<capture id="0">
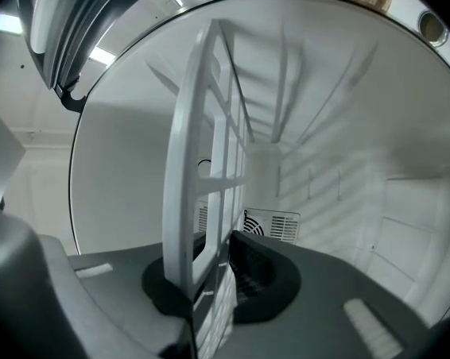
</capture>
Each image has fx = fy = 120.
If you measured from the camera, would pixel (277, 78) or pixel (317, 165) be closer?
Pixel (277, 78).
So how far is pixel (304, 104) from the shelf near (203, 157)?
Best guess: 201 millimetres.
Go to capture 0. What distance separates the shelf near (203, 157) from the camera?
I'd say 247 millimetres.
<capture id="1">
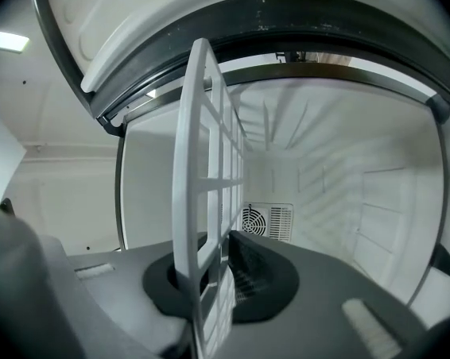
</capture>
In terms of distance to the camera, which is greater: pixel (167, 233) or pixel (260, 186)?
Pixel (260, 186) is farther.
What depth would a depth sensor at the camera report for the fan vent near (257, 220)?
It's 272 millimetres away.
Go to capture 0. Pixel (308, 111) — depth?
It's about 88 millimetres away.
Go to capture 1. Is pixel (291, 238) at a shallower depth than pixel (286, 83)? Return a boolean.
False
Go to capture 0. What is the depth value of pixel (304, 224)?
Close to 188 millimetres.
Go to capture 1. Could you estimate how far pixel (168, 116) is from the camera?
Close to 120 millimetres.
